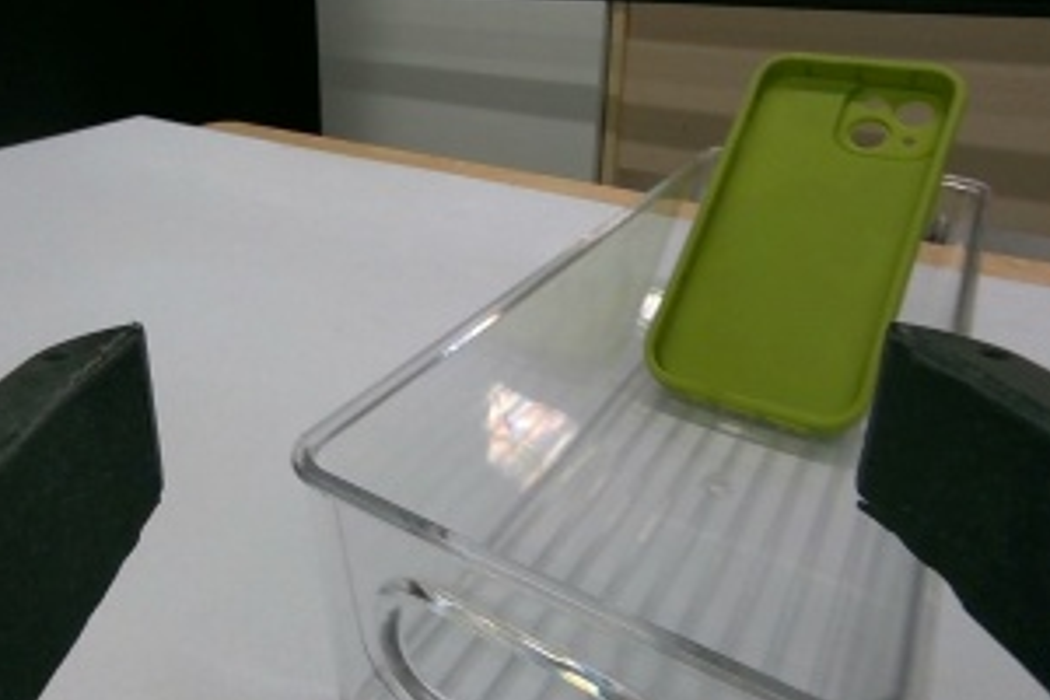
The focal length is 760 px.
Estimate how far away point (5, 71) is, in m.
1.378
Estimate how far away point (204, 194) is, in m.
0.508
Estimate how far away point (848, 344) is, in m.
0.257
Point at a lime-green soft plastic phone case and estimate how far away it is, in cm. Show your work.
Pixel: (782, 299)
Opposite edges: (705, 197), (911, 264)
Span in pixels = √((911 − 705)² + (264 − 197)²) = 217 px
True span ≈ 7.4 cm
Depth = focal length × true span / span in pixels = 760 × 7.4 / 217 = 25.9 cm
